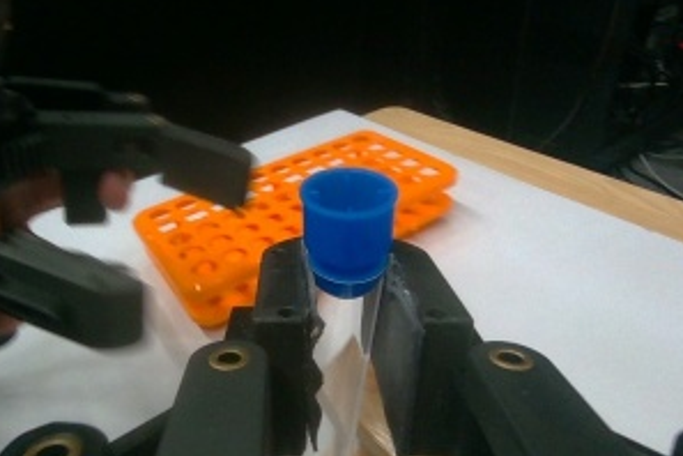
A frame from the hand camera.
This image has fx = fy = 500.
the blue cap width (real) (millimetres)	13
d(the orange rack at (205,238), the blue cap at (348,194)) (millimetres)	299
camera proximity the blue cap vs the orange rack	blue cap
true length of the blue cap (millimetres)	19
